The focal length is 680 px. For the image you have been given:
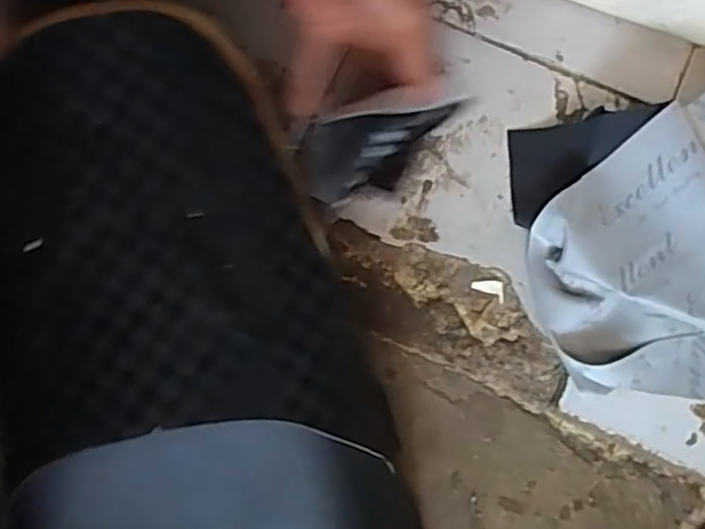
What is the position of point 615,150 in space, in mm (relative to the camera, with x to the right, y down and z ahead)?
(225, -97, 588)

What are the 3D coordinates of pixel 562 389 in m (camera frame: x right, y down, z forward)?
(0.180, 0.108, 0.582)

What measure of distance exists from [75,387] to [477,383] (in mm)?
336

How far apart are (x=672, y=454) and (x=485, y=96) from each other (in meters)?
0.35

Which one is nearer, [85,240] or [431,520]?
[85,240]

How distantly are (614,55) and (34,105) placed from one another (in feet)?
1.66

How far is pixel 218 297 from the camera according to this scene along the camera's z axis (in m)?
0.42

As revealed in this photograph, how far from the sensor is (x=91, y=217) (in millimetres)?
420

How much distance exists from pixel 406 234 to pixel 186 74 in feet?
0.83

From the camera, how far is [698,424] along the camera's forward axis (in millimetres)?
574

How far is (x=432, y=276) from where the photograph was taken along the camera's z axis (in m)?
0.61

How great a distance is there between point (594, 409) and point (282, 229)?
12.61 inches

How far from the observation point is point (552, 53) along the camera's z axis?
645mm

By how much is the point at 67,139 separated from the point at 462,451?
39.4 centimetres

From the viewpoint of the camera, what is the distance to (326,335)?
43.8 centimetres

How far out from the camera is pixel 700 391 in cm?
58.0

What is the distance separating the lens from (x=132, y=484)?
0.41 m

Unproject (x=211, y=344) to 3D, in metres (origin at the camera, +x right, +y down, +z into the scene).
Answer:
(-0.088, 0.050, 0.415)

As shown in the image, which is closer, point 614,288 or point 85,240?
point 85,240

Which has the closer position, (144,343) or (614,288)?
(144,343)

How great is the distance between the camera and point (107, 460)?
0.41m
